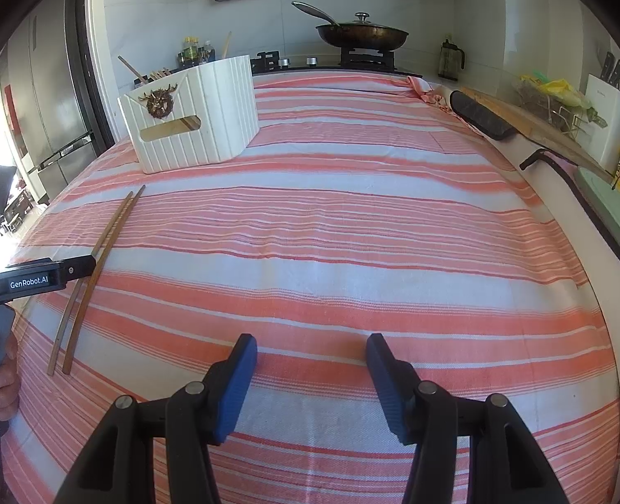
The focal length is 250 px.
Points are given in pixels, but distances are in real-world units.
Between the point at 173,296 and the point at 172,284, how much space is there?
0.034 feet

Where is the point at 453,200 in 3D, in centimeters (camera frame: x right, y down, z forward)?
(13.0, -4.9, 20.2)

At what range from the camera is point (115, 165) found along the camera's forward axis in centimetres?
34.9

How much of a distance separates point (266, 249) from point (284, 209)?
46 mm

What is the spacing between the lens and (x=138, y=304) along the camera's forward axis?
0.467 feet

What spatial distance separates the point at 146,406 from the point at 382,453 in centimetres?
9.8

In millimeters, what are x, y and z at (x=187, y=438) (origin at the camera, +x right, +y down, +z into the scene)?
(-33, 49, 48)

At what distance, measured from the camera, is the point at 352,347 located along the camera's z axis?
0.12 m

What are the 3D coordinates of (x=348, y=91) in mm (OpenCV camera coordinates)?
(95, -403, 535)

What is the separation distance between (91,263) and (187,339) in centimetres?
14.2

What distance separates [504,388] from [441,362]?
1.74 inches

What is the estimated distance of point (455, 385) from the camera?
99 millimetres

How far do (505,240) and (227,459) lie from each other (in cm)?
24.3

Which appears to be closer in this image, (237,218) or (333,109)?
(237,218)

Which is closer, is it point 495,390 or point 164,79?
point 495,390

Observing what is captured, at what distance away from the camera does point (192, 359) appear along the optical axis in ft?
0.39

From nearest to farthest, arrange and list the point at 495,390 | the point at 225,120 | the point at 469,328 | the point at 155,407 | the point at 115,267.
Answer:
the point at 155,407 < the point at 495,390 < the point at 469,328 < the point at 115,267 < the point at 225,120

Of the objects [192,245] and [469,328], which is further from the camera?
[192,245]

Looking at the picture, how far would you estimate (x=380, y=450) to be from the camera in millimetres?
83

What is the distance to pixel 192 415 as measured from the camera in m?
0.06

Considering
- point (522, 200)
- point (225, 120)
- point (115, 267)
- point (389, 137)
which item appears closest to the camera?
point (115, 267)

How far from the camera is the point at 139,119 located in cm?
23.0

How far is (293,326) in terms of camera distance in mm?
131
